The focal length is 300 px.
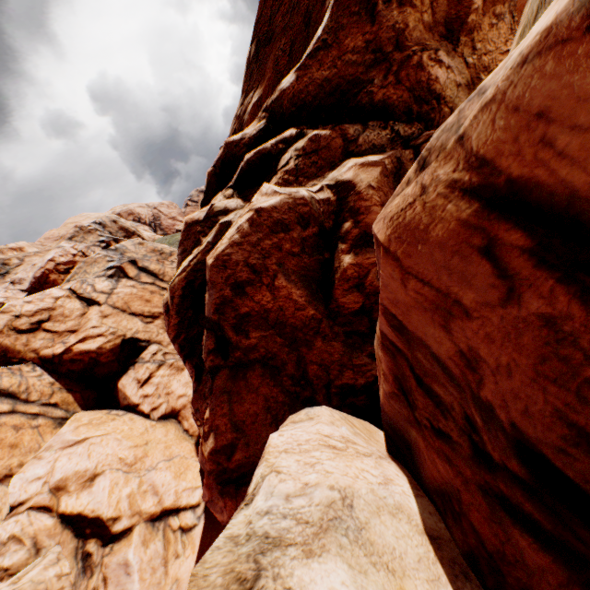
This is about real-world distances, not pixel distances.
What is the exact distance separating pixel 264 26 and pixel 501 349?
20200 mm

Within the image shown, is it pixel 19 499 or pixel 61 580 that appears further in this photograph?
pixel 19 499

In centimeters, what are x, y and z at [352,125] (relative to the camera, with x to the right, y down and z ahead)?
(179, -526, 918)

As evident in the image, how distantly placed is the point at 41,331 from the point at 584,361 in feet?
93.9

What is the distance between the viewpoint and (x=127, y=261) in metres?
27.4

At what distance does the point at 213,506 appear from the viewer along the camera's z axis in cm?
884

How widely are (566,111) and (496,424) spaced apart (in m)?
2.90

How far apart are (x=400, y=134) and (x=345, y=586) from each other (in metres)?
10.4

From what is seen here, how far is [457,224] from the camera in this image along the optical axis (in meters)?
3.15

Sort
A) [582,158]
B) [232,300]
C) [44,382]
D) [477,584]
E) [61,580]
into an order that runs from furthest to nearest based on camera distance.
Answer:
[44,382] → [61,580] → [232,300] → [477,584] → [582,158]

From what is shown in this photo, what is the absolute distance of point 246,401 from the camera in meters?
7.69

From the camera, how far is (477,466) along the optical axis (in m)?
3.32

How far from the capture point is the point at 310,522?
329cm

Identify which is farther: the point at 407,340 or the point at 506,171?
the point at 407,340

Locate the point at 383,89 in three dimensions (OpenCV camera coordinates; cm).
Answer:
(285, -657, 945)

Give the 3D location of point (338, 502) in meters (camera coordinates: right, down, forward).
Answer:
(0.52, 2.49, 3.53)

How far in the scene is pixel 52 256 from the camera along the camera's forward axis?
5862cm

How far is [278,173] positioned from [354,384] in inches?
264

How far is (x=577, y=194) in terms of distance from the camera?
238 centimetres

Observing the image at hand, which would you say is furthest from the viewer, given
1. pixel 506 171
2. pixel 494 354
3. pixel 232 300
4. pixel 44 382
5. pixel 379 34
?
pixel 44 382

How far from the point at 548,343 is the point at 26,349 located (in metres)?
28.0

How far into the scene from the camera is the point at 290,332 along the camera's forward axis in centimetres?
747
